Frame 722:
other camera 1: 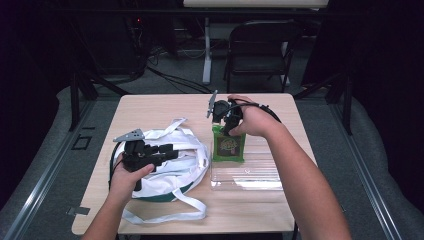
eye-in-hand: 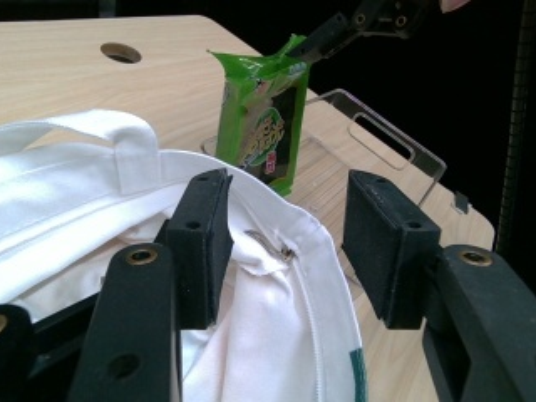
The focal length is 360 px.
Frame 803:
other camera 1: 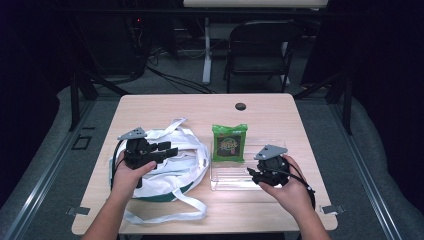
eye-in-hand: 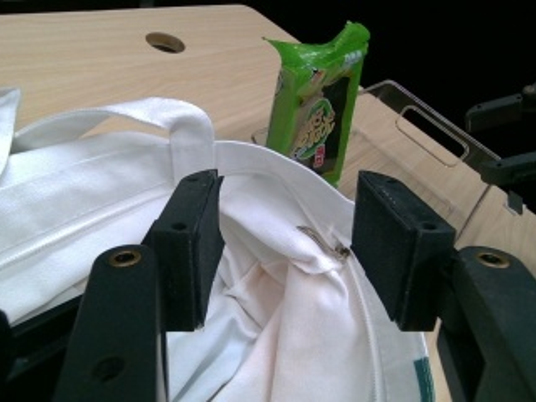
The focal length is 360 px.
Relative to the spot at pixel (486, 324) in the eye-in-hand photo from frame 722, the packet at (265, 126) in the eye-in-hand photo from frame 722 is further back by twenty-four centimetres.
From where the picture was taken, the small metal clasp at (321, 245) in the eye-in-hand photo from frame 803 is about twenty-two centimetres away.
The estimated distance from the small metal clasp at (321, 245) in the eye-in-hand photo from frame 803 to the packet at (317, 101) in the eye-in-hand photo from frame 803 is eleven centimetres.
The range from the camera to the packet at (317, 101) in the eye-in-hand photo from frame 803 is twenty-seven centimetres.
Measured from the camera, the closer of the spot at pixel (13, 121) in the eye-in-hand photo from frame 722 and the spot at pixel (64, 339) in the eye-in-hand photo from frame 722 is the spot at pixel (64, 339) in the eye-in-hand photo from frame 722.
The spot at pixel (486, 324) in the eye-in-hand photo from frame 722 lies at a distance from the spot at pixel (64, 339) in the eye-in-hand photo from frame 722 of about seven centimetres.
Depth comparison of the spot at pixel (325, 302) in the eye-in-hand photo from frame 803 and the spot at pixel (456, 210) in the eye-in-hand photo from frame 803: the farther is the spot at pixel (456, 210) in the eye-in-hand photo from frame 803.
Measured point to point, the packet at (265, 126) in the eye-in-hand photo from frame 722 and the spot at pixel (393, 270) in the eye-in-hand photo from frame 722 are twenty-three centimetres apart.
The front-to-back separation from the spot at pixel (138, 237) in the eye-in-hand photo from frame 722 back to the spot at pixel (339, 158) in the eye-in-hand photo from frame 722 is twenty-four centimetres.
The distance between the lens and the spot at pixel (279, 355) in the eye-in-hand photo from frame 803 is twenty-one centimetres.
